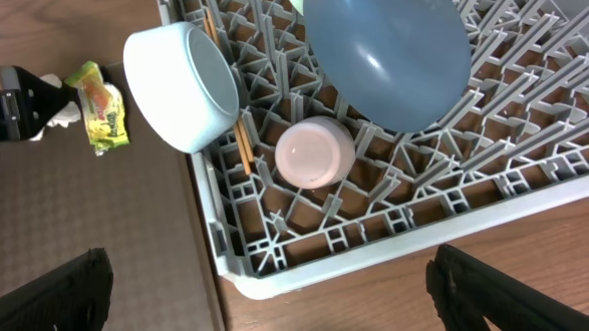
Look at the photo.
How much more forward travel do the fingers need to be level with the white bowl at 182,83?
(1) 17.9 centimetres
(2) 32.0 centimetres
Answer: 1
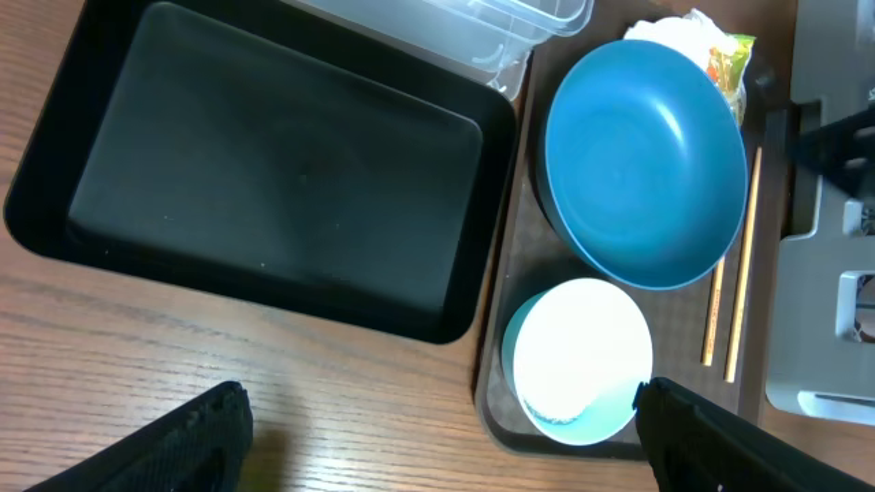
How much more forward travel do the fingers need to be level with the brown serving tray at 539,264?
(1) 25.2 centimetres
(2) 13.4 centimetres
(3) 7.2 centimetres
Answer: 1
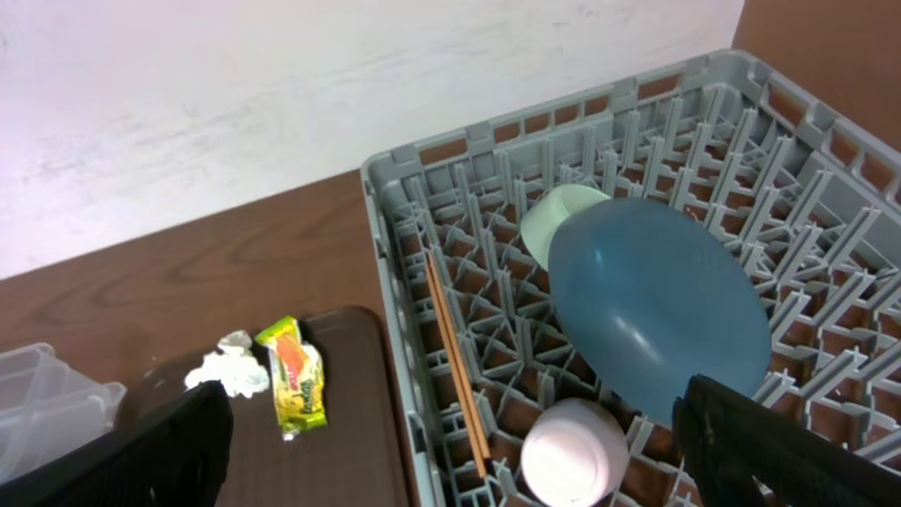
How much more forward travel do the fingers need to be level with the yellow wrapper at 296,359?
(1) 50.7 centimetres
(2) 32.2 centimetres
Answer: 2
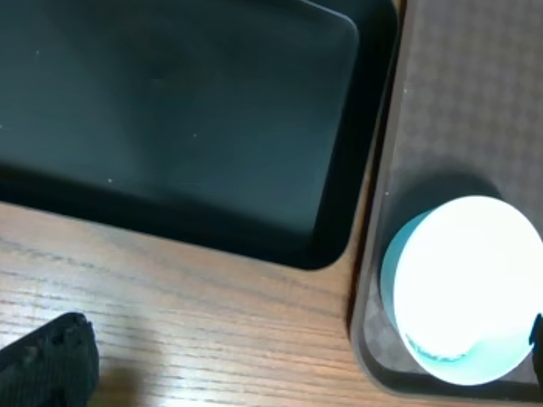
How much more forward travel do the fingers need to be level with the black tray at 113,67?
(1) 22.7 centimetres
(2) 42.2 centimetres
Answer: 1
